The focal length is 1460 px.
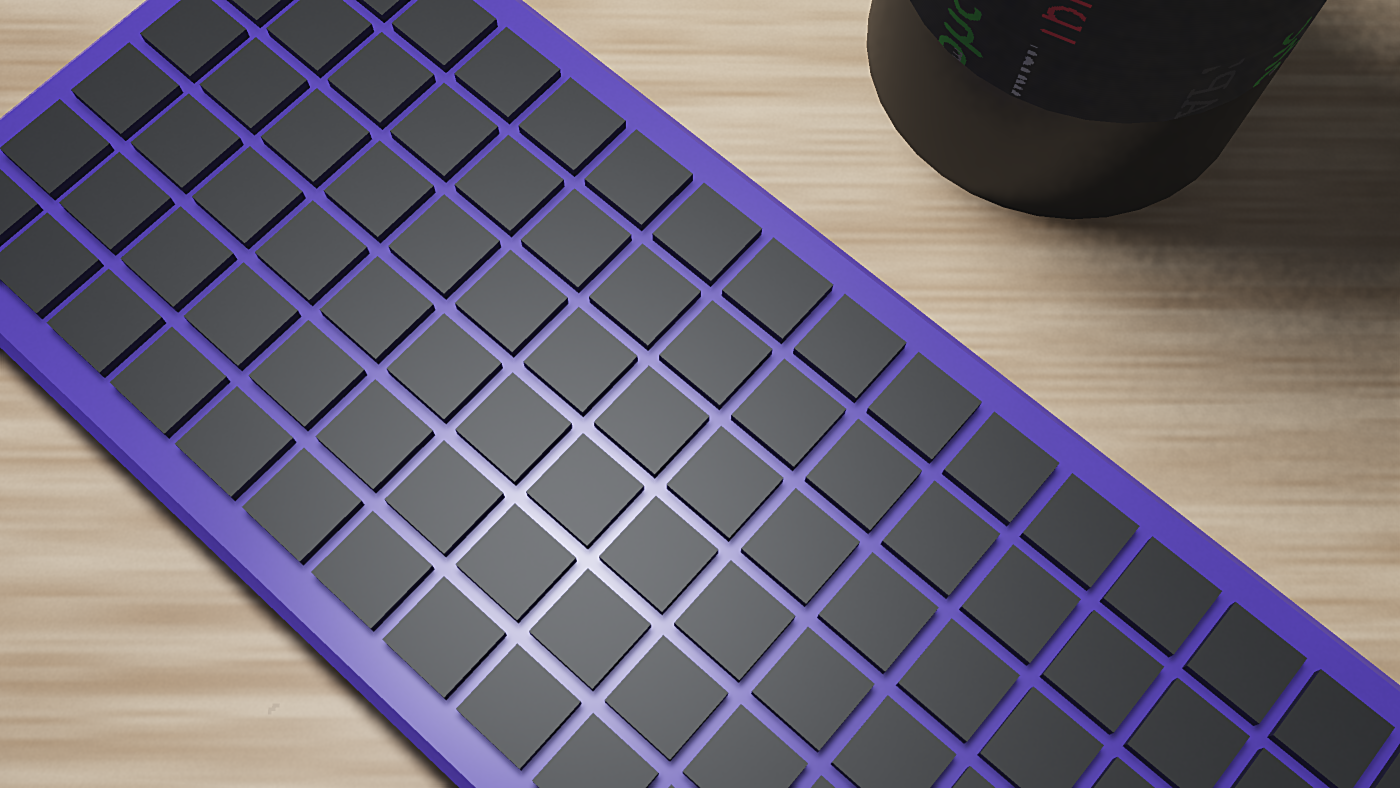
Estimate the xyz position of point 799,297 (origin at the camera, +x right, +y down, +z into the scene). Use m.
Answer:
(0.020, -0.019, 0.295)

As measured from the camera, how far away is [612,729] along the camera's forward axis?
26.7cm

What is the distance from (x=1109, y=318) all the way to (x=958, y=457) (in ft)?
0.183

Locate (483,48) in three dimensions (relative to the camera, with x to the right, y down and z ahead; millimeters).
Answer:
(-47, -74, 314)

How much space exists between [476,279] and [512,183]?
22mm

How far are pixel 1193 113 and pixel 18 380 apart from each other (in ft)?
0.800

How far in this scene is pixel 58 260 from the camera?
29.5 cm

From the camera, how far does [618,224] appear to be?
0.984ft

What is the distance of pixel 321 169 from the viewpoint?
0.994 feet

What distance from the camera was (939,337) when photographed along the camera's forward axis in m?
0.295

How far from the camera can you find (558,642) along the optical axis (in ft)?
0.883

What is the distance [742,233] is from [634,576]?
0.075m

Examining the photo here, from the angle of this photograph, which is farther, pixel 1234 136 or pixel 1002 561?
pixel 1234 136

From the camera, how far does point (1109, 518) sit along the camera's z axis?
0.279 metres

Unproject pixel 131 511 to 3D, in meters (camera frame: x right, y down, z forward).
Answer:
(-0.114, 0.024, 0.294)

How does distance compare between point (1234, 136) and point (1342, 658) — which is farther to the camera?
point (1234, 136)

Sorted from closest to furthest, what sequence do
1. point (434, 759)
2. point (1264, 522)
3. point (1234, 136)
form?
1. point (434, 759)
2. point (1264, 522)
3. point (1234, 136)

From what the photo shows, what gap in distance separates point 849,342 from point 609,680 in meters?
0.081

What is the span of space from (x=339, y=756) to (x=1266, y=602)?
178 mm

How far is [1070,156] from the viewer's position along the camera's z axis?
0.297 m

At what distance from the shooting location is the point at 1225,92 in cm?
28.1

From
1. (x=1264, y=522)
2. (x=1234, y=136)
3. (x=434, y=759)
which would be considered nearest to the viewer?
(x=434, y=759)

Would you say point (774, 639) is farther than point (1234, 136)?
No
